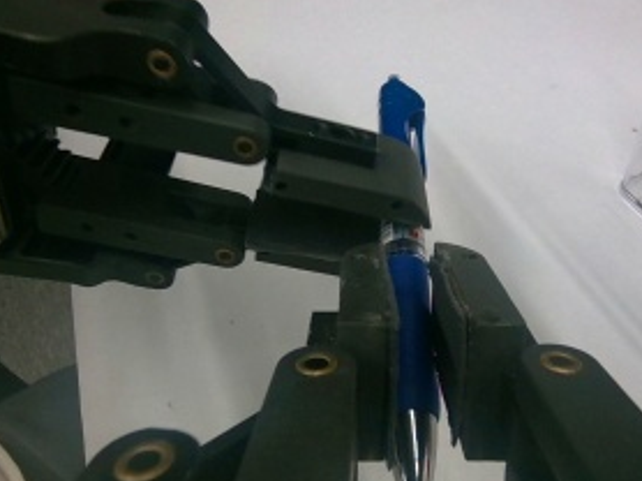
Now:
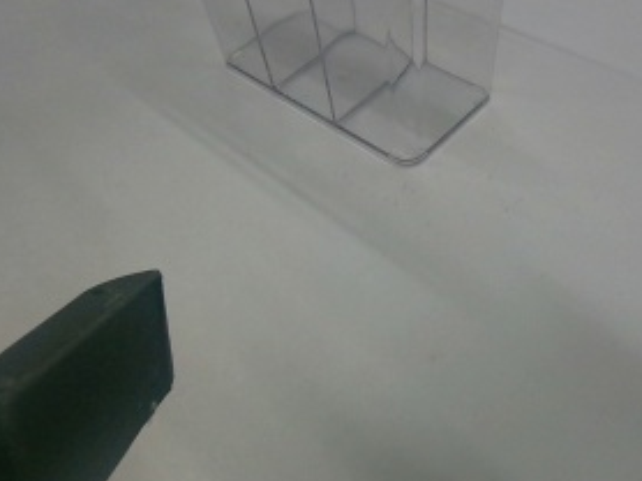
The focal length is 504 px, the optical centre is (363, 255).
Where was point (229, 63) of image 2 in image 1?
[628, 193]
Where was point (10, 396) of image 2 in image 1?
on the gripper
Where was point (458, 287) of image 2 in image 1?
out of view
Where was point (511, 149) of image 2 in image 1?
out of view
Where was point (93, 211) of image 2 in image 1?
hidden
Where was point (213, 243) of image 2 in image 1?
hidden
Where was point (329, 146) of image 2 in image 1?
out of view
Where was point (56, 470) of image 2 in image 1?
on the gripper
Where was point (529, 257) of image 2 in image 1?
out of view
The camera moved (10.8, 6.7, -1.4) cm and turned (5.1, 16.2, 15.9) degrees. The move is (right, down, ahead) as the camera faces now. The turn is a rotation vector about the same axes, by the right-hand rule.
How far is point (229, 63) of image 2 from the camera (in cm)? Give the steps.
Match in image 1: (628, 193)
Lens distortion: small
With the camera's turn undone = (628, 193) rotated by (-5.1, -16.2, -15.9) degrees = (448, 197)
Shift in x = 448 - 229 = 219 px
Pixels from centre = 448 - 363 = 85 px
Depth = (focal length · move right - pixels from centre · move ahead) / shift = (504 · 10.8 - 85 · (-1.4)) / 219 = (5443.2 - (-119)) / 219 = 5562.2 / 219 = 25.4 cm
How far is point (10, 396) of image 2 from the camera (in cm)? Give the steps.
Match in image 1: it moves with the camera, so can't triangulate
Depth ≈ 5.5 cm
